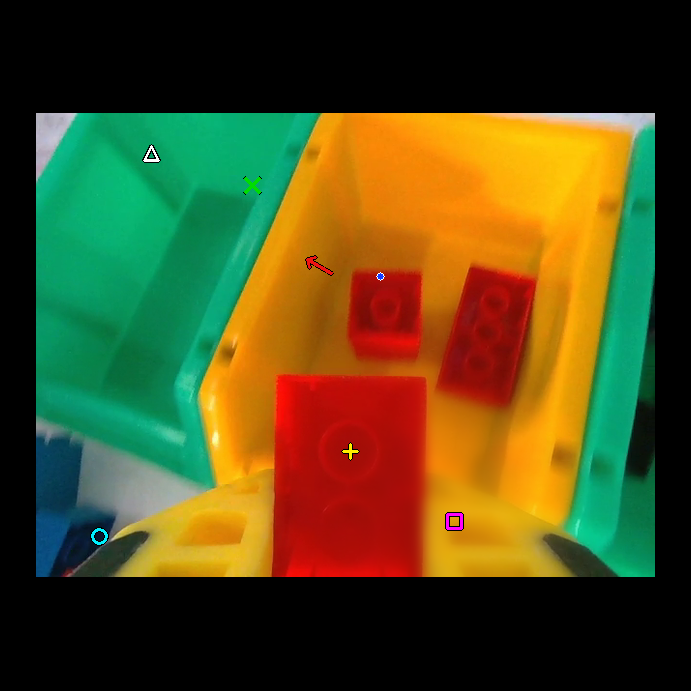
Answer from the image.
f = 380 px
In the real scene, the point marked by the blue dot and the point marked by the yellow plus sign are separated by 0.114 m, point to point.
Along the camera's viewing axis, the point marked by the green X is 0.233 m out.
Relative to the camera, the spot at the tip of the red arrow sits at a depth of 0.164 m.
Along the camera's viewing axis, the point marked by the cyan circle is 0.198 m out.
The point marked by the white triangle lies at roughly 0.214 m from the camera.
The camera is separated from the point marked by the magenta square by 0.069 m.
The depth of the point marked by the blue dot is 0.174 m.
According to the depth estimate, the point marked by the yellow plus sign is 0.074 m from the camera.
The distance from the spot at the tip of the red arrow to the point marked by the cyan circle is 0.181 m.
